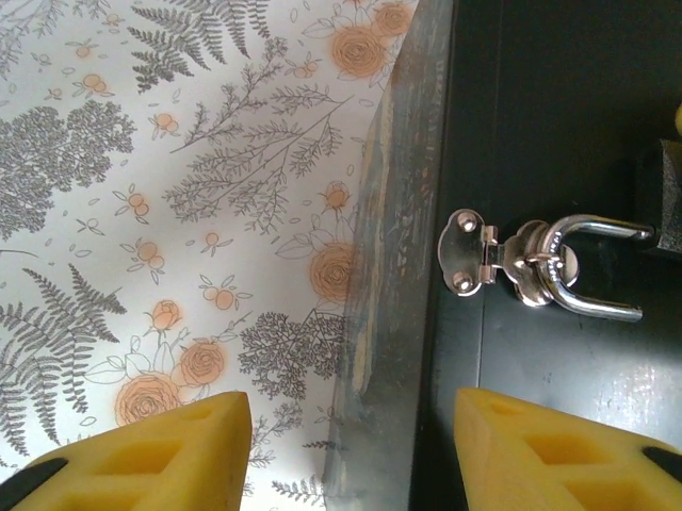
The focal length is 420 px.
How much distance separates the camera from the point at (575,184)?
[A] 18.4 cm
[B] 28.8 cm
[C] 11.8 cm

[C]

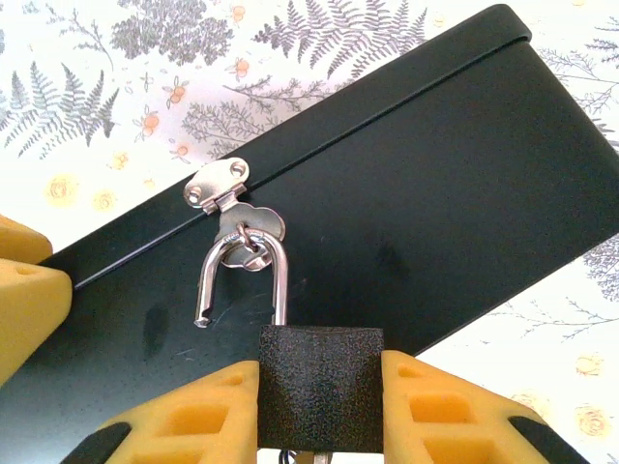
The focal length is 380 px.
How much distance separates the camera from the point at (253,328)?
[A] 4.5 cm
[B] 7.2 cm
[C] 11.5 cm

[C]

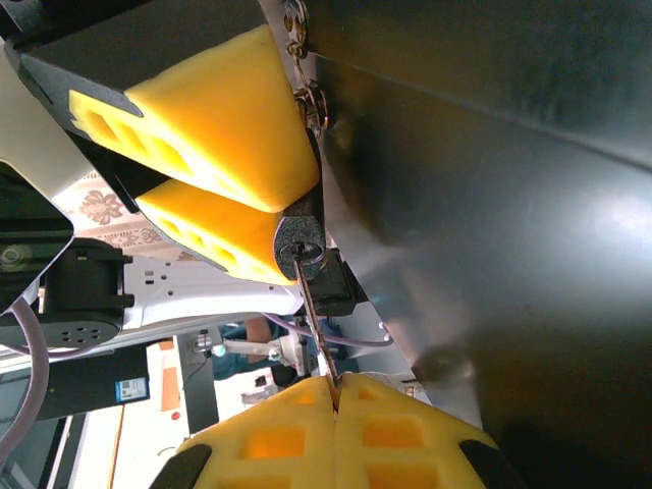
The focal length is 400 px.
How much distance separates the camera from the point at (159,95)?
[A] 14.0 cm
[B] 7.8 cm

[B]

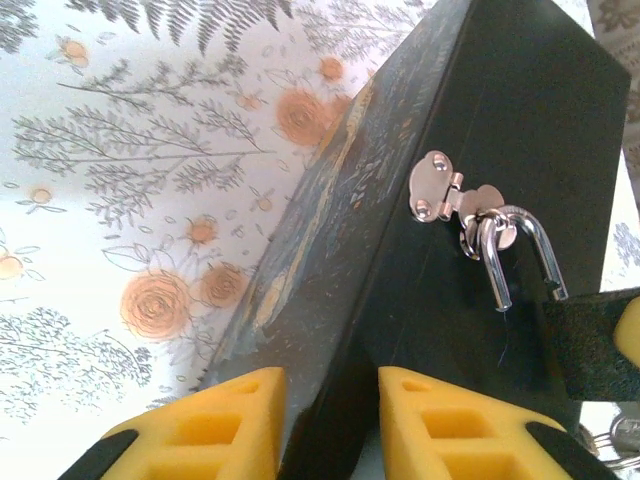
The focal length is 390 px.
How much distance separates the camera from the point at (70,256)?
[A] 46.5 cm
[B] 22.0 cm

[B]

